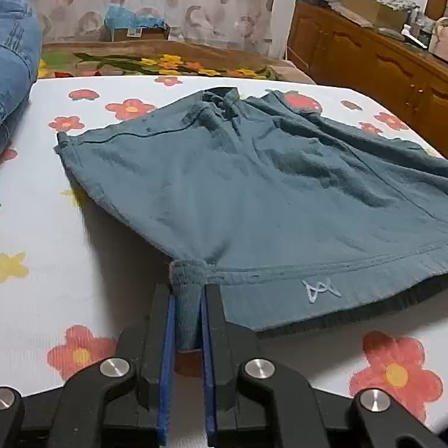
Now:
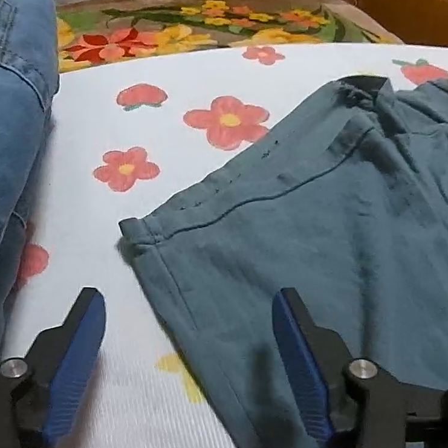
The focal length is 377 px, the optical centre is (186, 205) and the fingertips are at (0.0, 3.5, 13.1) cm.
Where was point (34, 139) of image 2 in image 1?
[24, 90]
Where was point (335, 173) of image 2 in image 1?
[183, 131]
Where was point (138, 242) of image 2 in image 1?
[64, 142]
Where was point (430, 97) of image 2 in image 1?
[275, 104]
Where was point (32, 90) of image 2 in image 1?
[27, 68]
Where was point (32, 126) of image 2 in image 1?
[24, 83]
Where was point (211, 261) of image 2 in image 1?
[99, 154]
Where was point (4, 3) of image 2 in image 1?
[17, 25]
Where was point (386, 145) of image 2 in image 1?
[215, 117]
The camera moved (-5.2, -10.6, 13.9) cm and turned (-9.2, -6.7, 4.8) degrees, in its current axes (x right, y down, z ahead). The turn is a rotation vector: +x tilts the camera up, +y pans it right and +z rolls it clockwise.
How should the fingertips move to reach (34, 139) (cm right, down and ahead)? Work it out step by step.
Same point in image 1: (24, 90)
Lens distortion: too large to triangulate
Estimated depth ≈ 14.0 cm
Right of the camera ≈ -6.1 cm
Down from the camera ≈ -2.6 cm
Offset = (right, down, depth) - fingertips = (-6.1, -2.6, 14.0) - (0.0, 3.5, 13.1) = (-6.1, -6.1, 0.9) cm
Is that point where the fingertips would close? no
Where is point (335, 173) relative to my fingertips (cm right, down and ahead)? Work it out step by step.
Same point in image 1: (183, 131)
Lens distortion: too large to triangulate
Estimated depth ≈ 18.6 cm
Right of the camera ≈ 7.8 cm
Down from the camera ≈ -1.6 cm
Offset = (right, down, depth) - fingertips = (7.8, -1.6, 18.6) - (0.0, 3.5, 13.1) = (7.8, -5.1, 5.5) cm
Is that point where the fingertips would close? no
